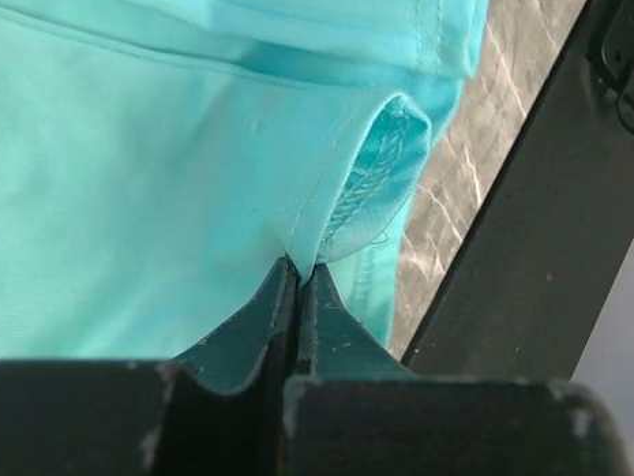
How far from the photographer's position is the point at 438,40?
0.482 ft

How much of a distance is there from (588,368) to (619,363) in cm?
3.2

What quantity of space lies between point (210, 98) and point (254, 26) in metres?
0.03

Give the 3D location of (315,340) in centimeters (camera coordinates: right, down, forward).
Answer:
(0.0, 1.7, 9.1)

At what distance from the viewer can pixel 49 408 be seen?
33 mm

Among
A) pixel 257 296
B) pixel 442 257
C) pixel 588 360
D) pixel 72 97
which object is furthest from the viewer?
pixel 588 360

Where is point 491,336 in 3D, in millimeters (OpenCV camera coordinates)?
(92, 51, 281)

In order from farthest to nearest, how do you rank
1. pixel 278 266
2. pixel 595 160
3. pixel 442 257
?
pixel 595 160 > pixel 442 257 > pixel 278 266

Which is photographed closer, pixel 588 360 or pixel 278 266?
pixel 278 266

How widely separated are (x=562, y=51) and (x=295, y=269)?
226 millimetres

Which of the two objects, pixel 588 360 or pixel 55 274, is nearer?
pixel 55 274

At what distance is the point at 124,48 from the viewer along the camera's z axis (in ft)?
0.57

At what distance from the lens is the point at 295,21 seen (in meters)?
0.17

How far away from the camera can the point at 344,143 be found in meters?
0.13

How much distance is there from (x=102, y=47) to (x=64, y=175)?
44 millimetres

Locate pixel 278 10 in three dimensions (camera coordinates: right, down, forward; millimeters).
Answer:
(-12, -74, 169)

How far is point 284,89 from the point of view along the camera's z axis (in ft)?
0.60

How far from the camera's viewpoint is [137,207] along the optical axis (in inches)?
7.34

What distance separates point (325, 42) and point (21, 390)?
5.96 inches

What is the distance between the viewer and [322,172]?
135mm

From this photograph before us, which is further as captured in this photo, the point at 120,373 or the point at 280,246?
the point at 280,246

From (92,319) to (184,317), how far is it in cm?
3.1

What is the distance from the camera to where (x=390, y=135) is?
0.14 meters
